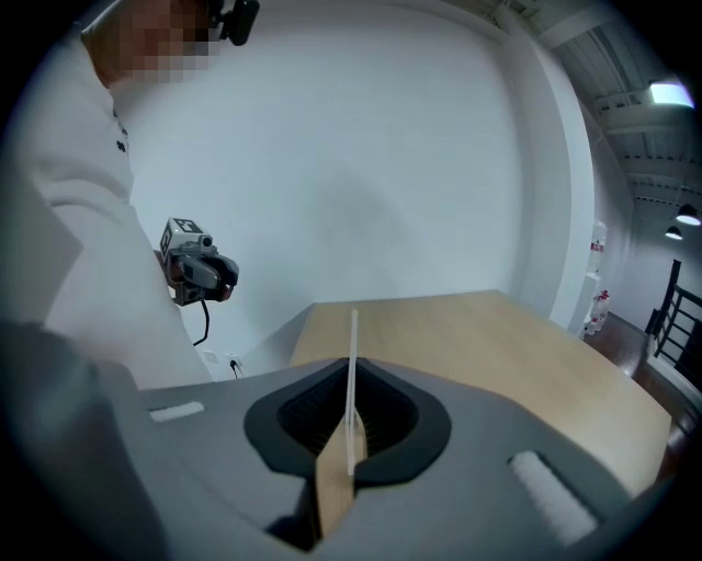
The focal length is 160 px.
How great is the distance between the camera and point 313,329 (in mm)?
557

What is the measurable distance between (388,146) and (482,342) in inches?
30.64

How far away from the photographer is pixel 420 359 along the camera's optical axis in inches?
15.51

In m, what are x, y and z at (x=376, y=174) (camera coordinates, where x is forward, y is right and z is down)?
(0.584, 0.097, -0.407)

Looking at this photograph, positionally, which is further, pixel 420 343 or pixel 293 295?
pixel 293 295

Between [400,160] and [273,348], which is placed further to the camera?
[273,348]

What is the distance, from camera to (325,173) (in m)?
0.575

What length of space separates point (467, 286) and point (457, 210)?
1.242 ft

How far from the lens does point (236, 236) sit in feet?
2.056

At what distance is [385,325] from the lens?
554mm

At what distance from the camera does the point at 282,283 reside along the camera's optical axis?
27.47 inches

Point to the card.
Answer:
(351, 361)

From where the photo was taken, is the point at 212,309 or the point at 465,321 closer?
the point at 465,321

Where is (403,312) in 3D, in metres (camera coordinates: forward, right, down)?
(0.627, 0.201, 0.135)

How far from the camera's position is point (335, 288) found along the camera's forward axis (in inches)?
28.16

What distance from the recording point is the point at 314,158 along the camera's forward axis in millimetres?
554

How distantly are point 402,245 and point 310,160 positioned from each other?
0.504 meters

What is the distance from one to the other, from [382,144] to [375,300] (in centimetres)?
66.1
